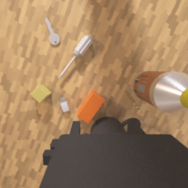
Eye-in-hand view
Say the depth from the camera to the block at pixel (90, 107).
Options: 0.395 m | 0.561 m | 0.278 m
0.278 m
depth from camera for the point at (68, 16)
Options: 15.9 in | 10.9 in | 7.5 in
10.9 in
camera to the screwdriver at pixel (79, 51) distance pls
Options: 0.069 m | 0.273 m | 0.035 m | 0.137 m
0.273 m
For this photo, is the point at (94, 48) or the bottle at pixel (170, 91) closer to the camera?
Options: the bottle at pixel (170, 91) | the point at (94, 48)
the bottle at pixel (170, 91)
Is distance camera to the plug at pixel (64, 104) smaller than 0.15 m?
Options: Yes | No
No
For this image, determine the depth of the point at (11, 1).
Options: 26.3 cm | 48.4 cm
26.3 cm
